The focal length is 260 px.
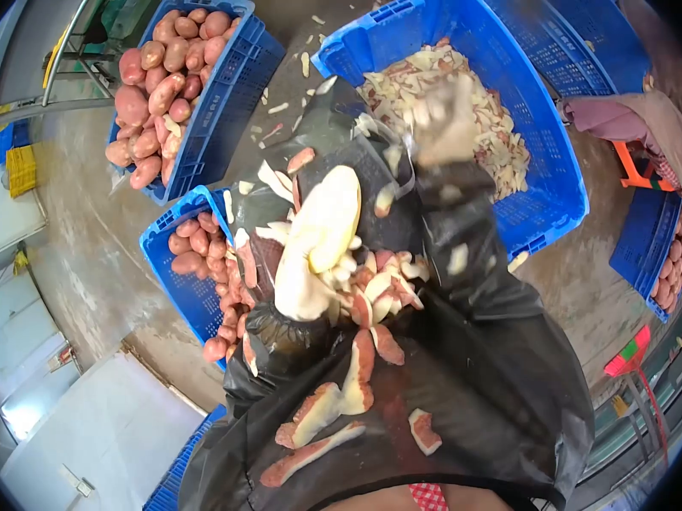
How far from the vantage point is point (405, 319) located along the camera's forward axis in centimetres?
32.6

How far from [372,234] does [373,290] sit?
0.236 ft

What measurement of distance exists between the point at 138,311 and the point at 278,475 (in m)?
1.692

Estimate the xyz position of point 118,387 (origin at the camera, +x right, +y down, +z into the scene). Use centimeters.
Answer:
(-174.1, 106.7, 128.7)

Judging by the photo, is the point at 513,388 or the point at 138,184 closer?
the point at 513,388

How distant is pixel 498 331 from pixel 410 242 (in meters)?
0.162

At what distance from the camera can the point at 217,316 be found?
840mm

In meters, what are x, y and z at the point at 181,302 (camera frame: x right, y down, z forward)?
(-0.526, 0.160, 0.740)

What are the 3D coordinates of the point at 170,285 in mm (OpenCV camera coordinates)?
(-559, 101, 724)

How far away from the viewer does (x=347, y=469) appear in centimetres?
15.3

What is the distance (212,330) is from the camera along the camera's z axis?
31.43 inches

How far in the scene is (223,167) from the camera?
2.561ft

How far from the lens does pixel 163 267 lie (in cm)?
71.4

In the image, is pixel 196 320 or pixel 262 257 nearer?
pixel 262 257

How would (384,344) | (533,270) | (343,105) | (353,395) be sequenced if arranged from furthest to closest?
(533,270) → (343,105) → (384,344) → (353,395)

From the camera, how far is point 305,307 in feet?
0.933

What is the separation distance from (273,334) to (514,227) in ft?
1.849

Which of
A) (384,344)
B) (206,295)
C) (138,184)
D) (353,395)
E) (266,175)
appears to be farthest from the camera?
(206,295)

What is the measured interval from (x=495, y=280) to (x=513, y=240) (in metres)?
0.275

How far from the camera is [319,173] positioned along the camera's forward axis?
0.314m

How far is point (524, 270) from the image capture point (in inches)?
28.95

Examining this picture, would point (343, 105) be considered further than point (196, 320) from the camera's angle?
No

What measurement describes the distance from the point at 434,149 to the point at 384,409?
27.1cm
